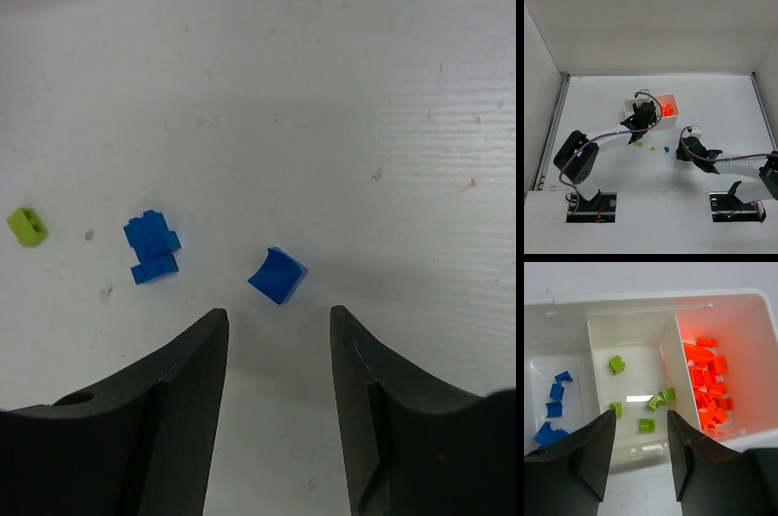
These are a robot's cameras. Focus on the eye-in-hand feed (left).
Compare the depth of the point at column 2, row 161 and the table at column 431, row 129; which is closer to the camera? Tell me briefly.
The nearer one is the table at column 431, row 129.
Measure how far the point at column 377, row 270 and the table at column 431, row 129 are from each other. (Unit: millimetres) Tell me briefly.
Around 53 millimetres, point to point.
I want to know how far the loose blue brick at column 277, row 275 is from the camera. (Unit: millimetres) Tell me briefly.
I'd say 163 millimetres.
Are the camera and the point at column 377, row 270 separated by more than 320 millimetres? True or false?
false
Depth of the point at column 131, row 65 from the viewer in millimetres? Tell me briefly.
Estimated at 185 millimetres.
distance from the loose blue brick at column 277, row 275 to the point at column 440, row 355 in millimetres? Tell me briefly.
Approximately 66 millimetres.
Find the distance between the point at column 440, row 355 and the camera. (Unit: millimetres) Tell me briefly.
Approximately 148 millimetres.
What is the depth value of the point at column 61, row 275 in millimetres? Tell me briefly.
The depth is 206 millimetres.
